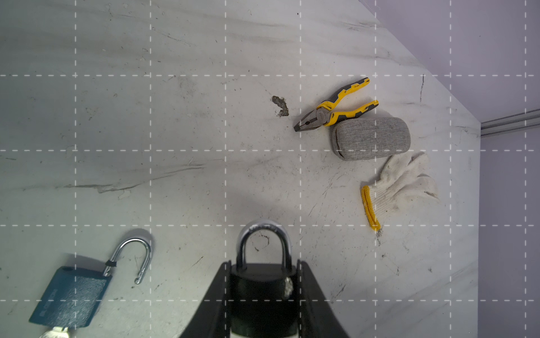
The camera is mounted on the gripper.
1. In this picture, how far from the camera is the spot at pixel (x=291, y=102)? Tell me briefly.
I'd estimate 272 mm.
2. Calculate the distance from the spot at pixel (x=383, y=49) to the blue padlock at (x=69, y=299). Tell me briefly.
approx 551 mm
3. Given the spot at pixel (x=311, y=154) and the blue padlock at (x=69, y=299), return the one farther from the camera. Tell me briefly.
The spot at pixel (x=311, y=154) is further away.
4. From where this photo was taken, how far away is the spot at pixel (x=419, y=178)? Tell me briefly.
I'd say 365 mm.
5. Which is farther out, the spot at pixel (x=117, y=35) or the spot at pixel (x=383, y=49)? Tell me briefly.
The spot at pixel (x=383, y=49), it's more distant.
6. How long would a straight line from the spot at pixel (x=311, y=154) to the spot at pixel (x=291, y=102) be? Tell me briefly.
Approximately 76 mm.
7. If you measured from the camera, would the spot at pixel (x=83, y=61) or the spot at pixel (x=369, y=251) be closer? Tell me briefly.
The closer one is the spot at pixel (x=83, y=61).
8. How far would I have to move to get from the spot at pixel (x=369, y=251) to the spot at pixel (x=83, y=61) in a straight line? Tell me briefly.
About 421 mm apart.
